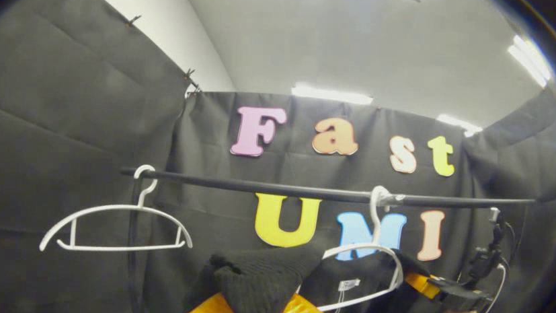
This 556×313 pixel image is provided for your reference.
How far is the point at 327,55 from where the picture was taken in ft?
7.717

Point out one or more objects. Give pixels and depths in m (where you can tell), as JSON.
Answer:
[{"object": "white hanger", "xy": [376, 223]}, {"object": "black knit garment", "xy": [259, 286], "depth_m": 0.086}, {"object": "black rail", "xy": [292, 189], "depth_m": 0.325}]

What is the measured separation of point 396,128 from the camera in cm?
122.0

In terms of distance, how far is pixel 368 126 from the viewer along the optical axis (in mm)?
1244

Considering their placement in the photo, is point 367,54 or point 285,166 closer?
point 285,166

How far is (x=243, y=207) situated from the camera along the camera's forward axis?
98.8 cm

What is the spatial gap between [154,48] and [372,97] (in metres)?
2.730

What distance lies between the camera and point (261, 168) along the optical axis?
1.154m

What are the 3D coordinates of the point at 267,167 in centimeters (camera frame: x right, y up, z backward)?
(-5.4, -7.0, -115.6)

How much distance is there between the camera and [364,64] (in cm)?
231.0

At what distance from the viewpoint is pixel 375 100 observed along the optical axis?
280.0 centimetres

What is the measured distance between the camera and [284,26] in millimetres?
2062

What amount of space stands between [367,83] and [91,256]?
324.0 cm

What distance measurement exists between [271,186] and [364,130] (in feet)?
3.520

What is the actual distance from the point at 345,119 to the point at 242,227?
0.933 m

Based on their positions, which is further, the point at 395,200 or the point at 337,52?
the point at 337,52

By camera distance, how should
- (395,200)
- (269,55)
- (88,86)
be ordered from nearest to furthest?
(395,200), (88,86), (269,55)

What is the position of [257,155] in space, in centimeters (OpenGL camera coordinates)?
(-11.3, 0.9, -120.2)
